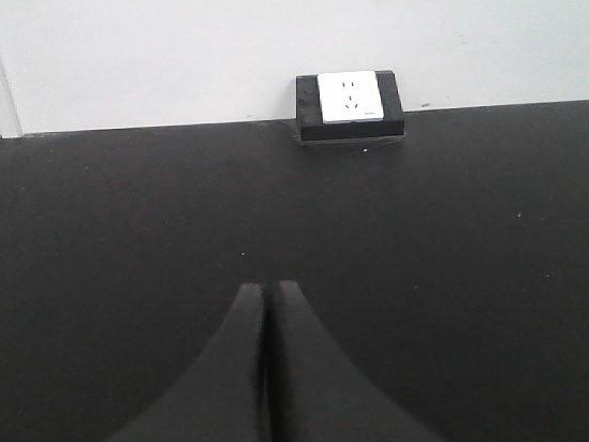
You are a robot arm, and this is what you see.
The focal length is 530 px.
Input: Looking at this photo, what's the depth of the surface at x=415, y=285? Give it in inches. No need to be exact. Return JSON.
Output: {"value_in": 19}
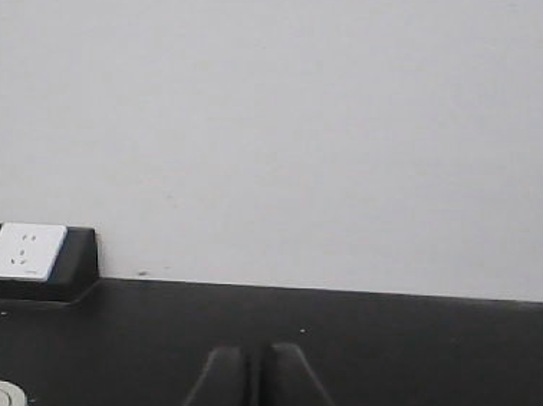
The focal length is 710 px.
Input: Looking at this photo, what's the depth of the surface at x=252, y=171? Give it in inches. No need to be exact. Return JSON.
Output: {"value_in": 34}
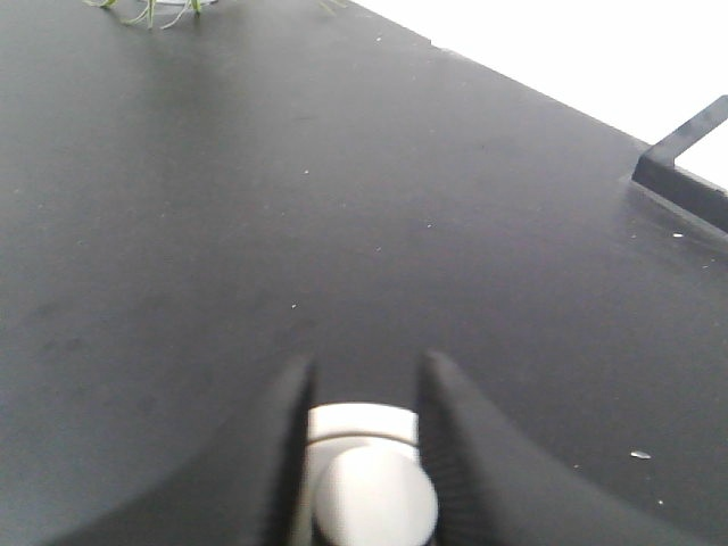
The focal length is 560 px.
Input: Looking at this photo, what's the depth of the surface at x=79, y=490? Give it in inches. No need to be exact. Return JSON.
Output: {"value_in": 8}
